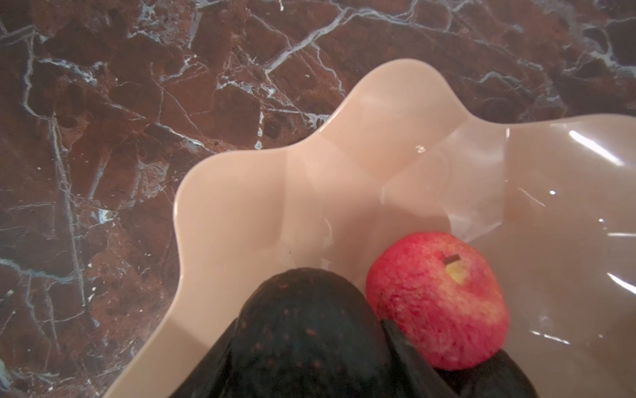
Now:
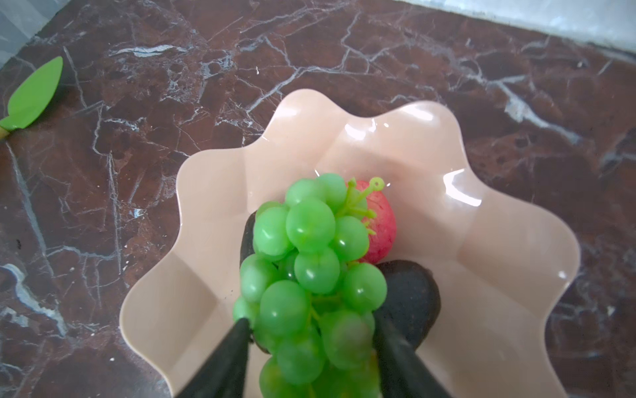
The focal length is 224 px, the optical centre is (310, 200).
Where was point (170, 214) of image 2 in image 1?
[154, 222]
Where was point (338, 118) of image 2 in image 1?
[447, 116]
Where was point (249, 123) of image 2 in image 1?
[270, 92]
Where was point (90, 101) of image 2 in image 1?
[13, 24]
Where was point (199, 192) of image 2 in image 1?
[210, 226]
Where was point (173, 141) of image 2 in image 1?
[152, 107]
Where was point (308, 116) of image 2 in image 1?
[398, 107]
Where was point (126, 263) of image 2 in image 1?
[92, 290]
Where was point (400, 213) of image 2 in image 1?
[501, 263]
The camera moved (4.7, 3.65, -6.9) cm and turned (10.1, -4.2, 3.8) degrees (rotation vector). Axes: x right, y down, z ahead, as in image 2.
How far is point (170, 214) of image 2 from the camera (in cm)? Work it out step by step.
In image 1: (154, 222)
Lens distortion: small
Without the rotation = (154, 222) rotated by (-10.1, 4.2, -3.8) degrees = (175, 271)
Shift in y = 271 − 214 = 57 px
Pixels from centre = 271 − 200 = 71 px
Depth = (focal length × move down − pixels from centre × move ahead) / shift = (224 × 3.65 − 71 × (-6.9)) / 57 = (817.6 − (-489.9)) / 57 = 1307.5 / 57 = 22.9 cm
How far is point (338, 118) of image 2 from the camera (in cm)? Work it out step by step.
In image 1: (447, 116)
Lens distortion: small
Without the rotation = (447, 116) rotated by (-10.1, 4.2, -3.8) degrees = (458, 147)
Shift in x = 458 − 338 = 120 px
Pixels from centre = 458 − 310 = 148 px
Depth = (focal length × move right − pixels from centre × move ahead) / shift = (224 × 4.7 − 148 × (-6.9)) / 120 = (1052.8 − (-1021.2)) / 120 = 2074 / 120 = 17.3 cm
